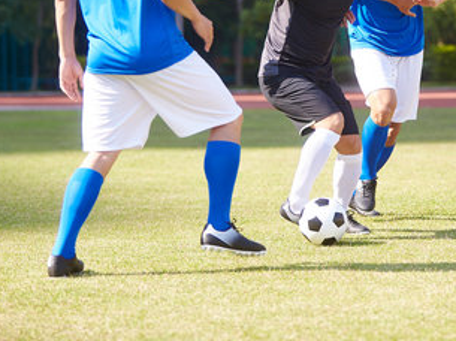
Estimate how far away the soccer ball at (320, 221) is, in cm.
586.3
